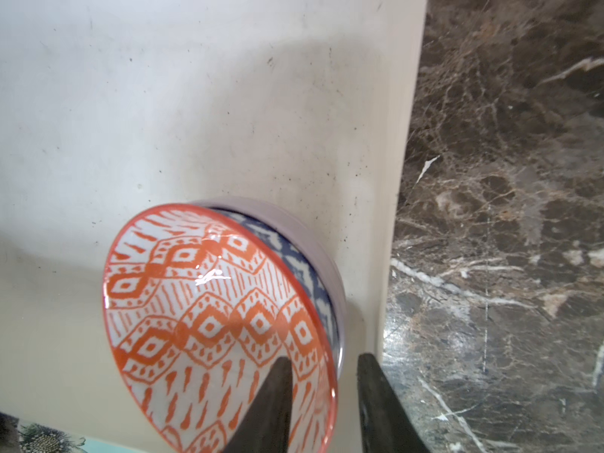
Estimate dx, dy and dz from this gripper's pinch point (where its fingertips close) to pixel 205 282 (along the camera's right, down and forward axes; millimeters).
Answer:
(-61, -20, 55)

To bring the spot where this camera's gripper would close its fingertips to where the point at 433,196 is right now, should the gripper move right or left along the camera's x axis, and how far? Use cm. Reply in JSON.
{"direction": "right", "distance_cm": 7.2}

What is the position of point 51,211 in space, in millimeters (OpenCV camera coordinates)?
(-204, -12, 230)

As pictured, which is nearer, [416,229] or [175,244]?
[175,244]

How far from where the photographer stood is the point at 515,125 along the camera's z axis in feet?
0.417

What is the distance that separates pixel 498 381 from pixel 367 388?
15.5 centimetres

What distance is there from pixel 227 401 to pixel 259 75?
0.175 m

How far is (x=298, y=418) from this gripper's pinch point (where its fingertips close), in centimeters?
4.2

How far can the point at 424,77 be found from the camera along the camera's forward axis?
0.440ft

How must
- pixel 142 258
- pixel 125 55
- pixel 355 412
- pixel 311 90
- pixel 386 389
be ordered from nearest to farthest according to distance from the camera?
pixel 386 389 < pixel 142 258 < pixel 311 90 < pixel 125 55 < pixel 355 412

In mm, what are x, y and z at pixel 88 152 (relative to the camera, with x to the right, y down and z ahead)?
(-157, -52, 204)

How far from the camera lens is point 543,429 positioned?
0.531 feet

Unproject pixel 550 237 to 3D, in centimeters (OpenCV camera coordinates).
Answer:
(14.5, 0.6, 13.4)

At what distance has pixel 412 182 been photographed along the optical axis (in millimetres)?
149

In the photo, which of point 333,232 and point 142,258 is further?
point 333,232

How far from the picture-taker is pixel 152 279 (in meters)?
0.137

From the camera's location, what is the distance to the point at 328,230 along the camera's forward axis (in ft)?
0.551

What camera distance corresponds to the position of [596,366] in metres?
0.143

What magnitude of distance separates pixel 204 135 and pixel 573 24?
0.210 meters

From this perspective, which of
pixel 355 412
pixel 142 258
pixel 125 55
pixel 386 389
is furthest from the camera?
pixel 355 412

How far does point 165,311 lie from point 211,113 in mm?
115

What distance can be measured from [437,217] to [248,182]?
0.404ft

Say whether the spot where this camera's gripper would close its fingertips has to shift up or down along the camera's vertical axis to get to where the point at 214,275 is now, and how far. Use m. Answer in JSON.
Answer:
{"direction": "up", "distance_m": 0.024}

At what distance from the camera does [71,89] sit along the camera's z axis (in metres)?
0.194

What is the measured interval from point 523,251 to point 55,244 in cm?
35.6

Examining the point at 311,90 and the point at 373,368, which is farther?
the point at 311,90

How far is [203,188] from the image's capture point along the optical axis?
0.605 ft
